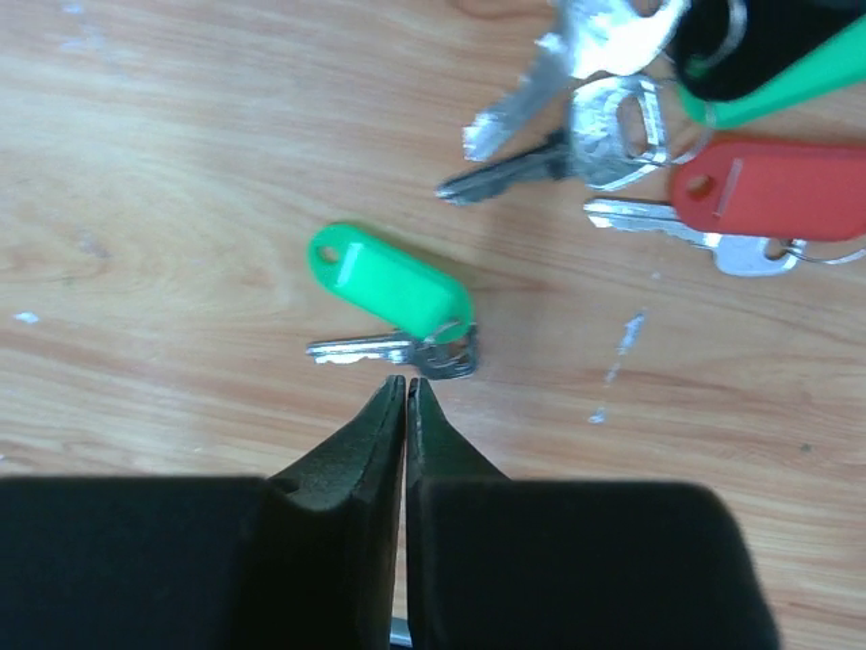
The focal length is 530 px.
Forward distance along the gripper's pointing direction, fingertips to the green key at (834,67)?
The green key at (834,67): 2 centimeters.
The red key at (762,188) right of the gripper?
Yes.
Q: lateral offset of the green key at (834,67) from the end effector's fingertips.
9 centimeters to the right.
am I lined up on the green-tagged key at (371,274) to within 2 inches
Yes.
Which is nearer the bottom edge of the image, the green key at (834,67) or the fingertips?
The fingertips are closer to the bottom edge than the green key at (834,67).
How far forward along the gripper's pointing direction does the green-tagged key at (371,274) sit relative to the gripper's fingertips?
Still 2 centimeters.
